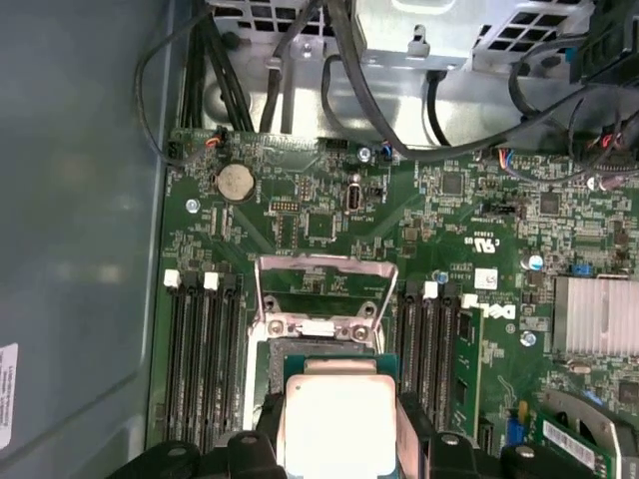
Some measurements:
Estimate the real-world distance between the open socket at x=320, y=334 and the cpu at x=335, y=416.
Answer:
6.2 centimeters
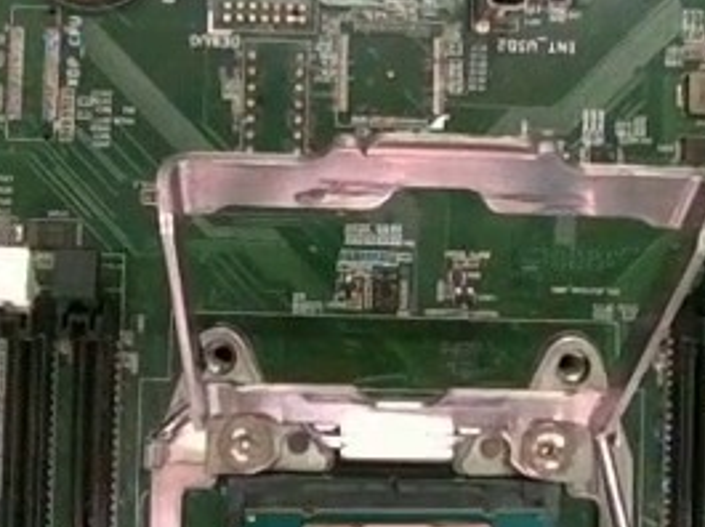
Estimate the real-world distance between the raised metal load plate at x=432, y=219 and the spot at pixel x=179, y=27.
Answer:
5.1 centimeters
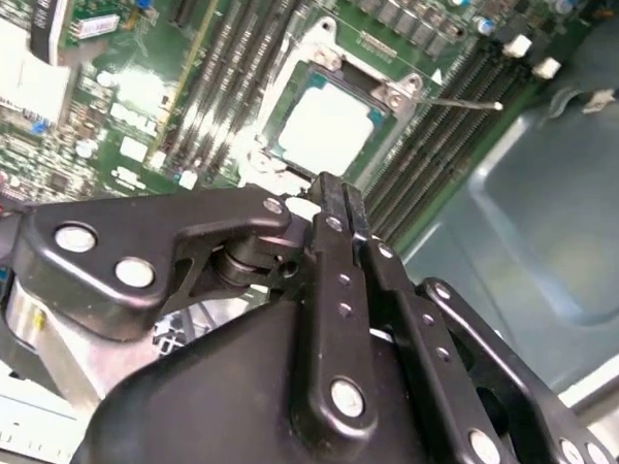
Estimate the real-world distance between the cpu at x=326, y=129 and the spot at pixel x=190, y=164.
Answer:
8.2 centimeters
